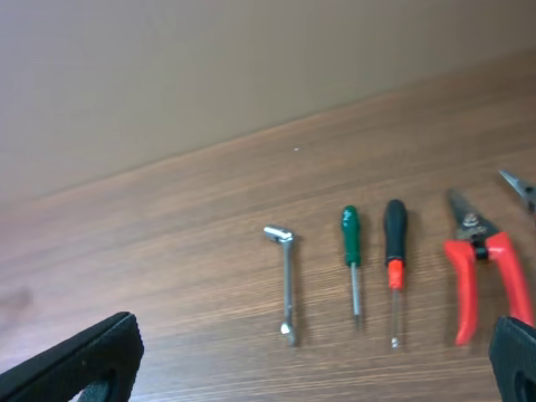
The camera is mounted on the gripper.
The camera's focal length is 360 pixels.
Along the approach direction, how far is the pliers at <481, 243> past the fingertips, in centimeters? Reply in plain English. Approximately 18 centimetres.
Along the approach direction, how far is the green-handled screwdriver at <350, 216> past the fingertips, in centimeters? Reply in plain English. Approximately 24 centimetres.
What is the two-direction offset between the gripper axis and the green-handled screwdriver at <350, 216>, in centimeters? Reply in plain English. Shift 3 centimetres to the right and 9 centimetres down.
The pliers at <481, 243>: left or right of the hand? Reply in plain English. I'd say right.
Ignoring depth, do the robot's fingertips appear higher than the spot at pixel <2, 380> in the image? Yes.
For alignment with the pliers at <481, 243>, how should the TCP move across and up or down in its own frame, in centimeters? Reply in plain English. Aligning the claw with the pliers at <481, 243> in gripper coordinates takes 13 centimetres to the right and 8 centimetres down.
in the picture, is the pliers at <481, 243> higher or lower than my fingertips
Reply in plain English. The pliers at <481, 243> is higher in the picture.
